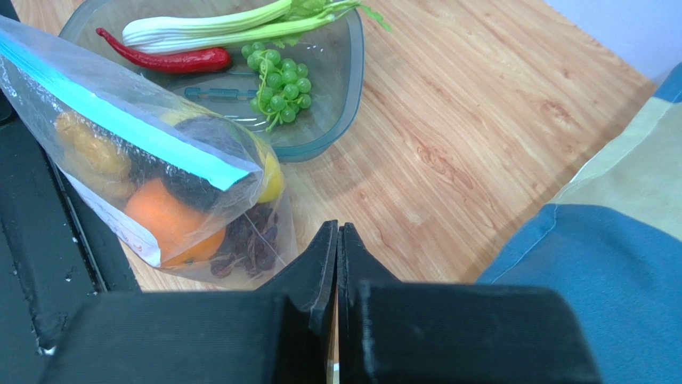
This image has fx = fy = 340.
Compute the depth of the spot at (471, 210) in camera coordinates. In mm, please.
approx. 404 millimeters
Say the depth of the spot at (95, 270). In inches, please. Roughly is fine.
approx. 15 inches
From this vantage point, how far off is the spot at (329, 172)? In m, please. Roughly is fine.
approx. 0.42 meters
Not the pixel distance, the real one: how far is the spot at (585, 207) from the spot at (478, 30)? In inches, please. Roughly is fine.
approx. 14 inches
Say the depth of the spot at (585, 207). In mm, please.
approx. 298 millimeters
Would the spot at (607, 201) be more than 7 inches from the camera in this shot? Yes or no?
yes
